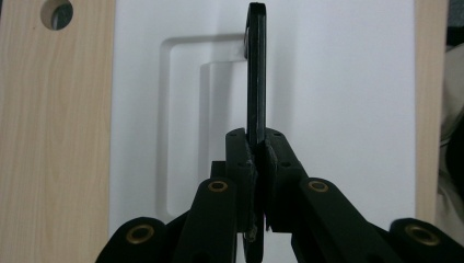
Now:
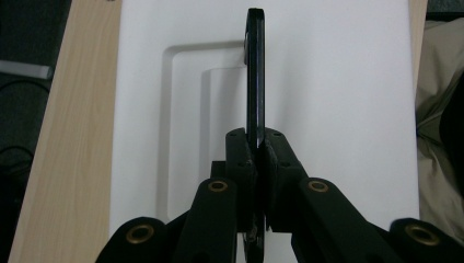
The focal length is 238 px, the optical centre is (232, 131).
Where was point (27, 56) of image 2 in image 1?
out of view
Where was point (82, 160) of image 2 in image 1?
[41, 239]
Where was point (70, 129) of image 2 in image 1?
[20, 200]
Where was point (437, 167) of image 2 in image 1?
[448, 204]
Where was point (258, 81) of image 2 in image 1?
moved
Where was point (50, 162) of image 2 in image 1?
out of view
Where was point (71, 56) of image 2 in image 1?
[9, 102]
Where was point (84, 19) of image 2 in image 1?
[22, 51]
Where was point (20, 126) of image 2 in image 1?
out of view
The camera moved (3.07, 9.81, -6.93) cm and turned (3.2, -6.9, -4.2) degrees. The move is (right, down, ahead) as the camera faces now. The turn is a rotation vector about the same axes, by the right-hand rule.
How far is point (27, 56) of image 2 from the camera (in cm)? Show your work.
In image 1: out of view, so can't triangulate
Depth: about 131.5 cm
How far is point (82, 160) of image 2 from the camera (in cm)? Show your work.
In image 1: (41, 239)
Lens distortion: small
Without the rotation = (41, 239) rotated by (-3.2, 6.9, 4.2) degrees = (73, 233)
Disparity in y = 233 - 160 = 73 px
Pixels from centre = 233 - 131 = 102 px
Depth = (focal length * move down - pixels from centre * move ahead) / disparity = (238 * 9.81 - 102 * (-6.93)) / 73 = (2334.78 - (-706.86)) / 73 = 3041.64 / 73 = 41.7 cm
